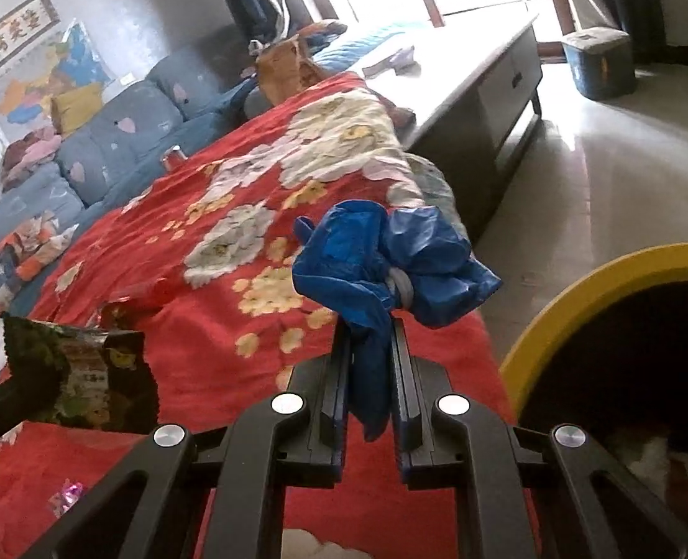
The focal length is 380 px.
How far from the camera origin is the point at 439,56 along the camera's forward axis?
100.7cm

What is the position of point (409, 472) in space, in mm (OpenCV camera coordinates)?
(12, 38, 67)

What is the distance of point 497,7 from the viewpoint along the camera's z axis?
164.3 cm

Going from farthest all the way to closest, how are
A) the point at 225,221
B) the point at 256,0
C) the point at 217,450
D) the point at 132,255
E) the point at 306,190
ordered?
the point at 256,0 → the point at 132,255 → the point at 225,221 → the point at 306,190 → the point at 217,450

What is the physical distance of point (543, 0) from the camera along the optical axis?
144.4 centimetres

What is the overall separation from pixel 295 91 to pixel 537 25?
1609mm

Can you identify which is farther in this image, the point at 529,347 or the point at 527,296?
the point at 527,296

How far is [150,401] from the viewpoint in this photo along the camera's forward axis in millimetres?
143

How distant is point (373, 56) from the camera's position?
1292 mm

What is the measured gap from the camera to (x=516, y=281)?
859mm

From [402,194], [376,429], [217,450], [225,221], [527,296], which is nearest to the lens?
[217,450]

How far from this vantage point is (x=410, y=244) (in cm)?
11.1

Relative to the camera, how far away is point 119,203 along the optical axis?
69.91 inches

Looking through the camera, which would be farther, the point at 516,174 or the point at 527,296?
the point at 516,174

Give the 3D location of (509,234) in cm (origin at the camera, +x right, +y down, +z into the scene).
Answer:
(45.1, -11.8, 97.0)

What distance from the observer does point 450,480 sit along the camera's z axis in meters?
0.067

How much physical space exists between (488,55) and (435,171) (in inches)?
28.58

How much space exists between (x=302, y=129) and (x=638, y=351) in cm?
47.8

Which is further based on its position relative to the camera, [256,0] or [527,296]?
[256,0]

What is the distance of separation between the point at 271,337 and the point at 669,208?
1.055 m

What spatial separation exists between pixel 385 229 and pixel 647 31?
1.885 m

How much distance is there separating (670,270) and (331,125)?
1.296 feet

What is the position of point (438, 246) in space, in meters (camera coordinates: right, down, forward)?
(0.027, -0.009, 0.108)
